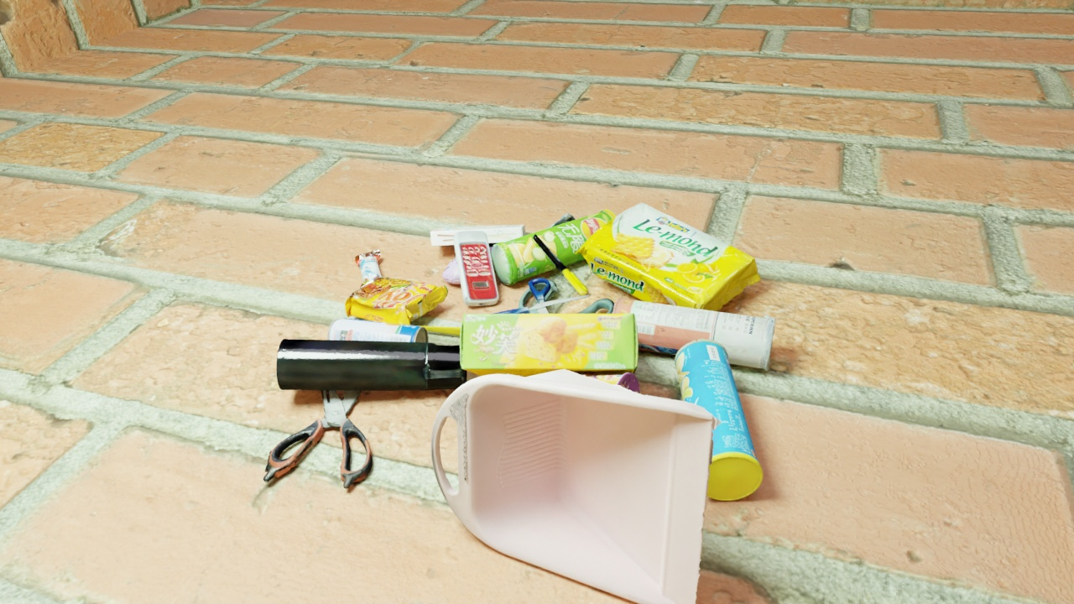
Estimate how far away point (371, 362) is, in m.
0.975
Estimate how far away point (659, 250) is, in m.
1.145
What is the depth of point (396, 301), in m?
1.146
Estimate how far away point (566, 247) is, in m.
1.228
